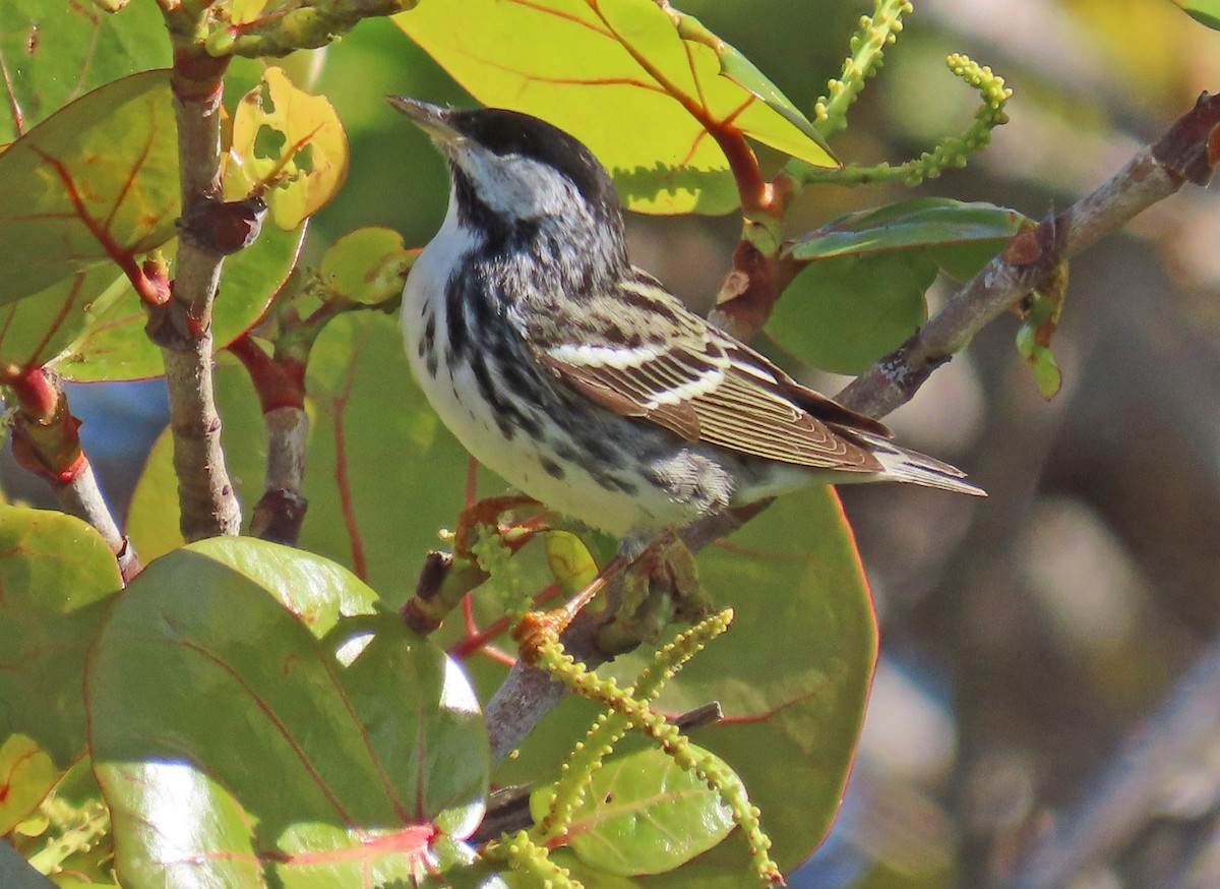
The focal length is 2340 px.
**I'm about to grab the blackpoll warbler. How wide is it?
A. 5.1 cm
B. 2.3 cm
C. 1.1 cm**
A.

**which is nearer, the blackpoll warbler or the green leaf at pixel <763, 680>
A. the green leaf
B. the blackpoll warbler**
A.

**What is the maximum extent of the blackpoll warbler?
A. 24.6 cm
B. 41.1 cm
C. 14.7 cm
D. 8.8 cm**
C.

